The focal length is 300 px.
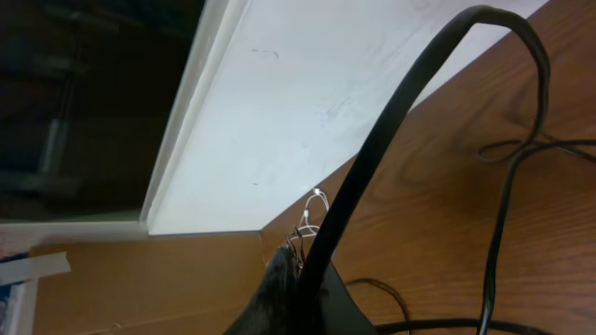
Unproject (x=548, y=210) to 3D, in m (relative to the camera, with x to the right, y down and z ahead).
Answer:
(0.308, 0.055, 0.364)

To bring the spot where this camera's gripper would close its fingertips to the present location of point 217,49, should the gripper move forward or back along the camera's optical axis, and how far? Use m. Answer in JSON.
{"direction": "forward", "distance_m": 0.256}

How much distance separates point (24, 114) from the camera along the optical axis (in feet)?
1.85

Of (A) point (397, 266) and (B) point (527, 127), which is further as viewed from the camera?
(A) point (397, 266)

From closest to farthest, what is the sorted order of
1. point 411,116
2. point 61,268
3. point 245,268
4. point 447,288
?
point 447,288
point 411,116
point 61,268
point 245,268

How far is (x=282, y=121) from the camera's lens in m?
0.50

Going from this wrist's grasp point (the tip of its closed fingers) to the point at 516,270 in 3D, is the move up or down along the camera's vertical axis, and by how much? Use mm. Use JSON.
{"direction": "down", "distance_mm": 101}

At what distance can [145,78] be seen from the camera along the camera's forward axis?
581 mm

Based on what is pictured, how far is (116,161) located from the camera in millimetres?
686

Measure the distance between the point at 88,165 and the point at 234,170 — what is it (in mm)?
344

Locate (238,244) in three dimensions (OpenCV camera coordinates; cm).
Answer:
(-18.3, 25.5, 98.3)

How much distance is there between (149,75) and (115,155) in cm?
21.6

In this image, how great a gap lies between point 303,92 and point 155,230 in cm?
63.9

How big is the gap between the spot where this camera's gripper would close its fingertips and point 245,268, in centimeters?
92.6

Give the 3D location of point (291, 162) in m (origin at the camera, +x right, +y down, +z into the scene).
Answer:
(-0.006, -0.008, 0.634)

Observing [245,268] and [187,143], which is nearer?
[187,143]

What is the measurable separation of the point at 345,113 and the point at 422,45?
156mm

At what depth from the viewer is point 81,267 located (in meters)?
0.76

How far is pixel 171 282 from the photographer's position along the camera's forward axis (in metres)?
0.84

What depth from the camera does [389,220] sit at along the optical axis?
0.57m

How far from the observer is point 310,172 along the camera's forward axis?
0.70 m

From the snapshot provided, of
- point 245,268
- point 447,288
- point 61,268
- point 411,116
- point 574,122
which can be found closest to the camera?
point 574,122

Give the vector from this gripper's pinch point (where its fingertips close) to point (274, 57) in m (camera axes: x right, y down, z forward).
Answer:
(-0.026, -0.171, 0.282)

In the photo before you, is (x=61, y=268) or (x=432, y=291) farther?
(x=61, y=268)

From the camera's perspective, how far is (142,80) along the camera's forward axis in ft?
1.91

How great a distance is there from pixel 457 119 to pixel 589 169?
171 millimetres

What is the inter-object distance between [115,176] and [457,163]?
2.392 feet
